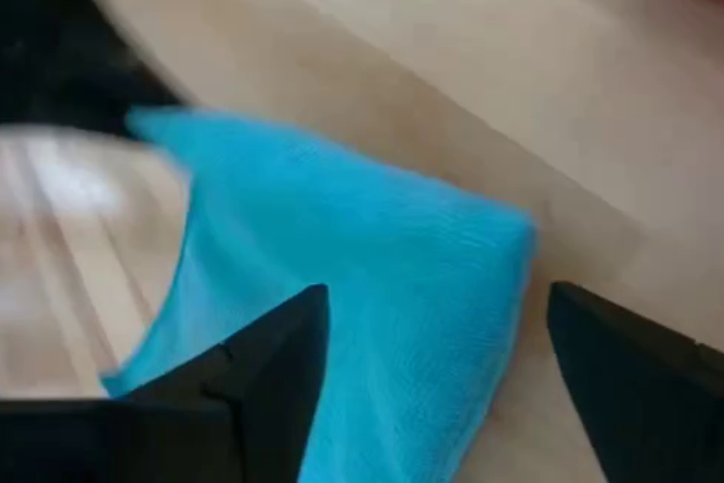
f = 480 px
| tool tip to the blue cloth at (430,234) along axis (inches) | 1.5 |
